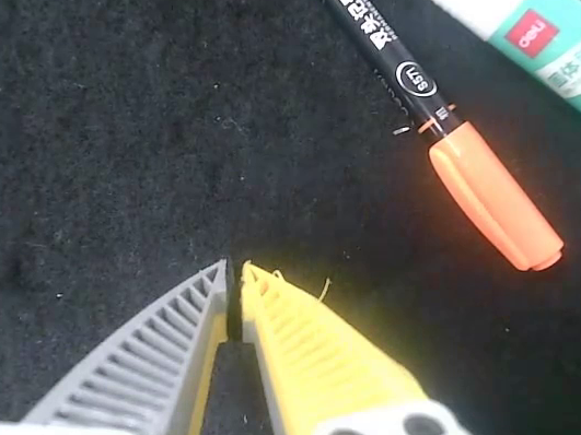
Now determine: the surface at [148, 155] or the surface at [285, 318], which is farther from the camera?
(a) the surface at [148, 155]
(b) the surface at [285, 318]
(a)

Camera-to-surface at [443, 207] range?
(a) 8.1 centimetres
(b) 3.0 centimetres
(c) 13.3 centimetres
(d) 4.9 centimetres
(c)

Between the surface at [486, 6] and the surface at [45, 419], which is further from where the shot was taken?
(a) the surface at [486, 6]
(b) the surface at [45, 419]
(a)

